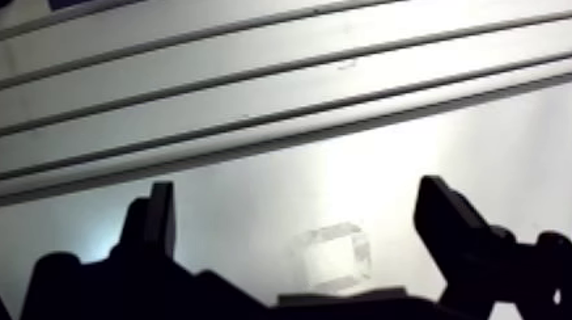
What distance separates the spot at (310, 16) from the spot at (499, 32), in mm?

223

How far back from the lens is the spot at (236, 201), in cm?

53.8

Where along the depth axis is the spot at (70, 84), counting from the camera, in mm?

465

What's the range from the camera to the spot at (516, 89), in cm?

54.9

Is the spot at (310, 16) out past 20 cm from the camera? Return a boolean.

true

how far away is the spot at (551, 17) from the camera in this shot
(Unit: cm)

53.2

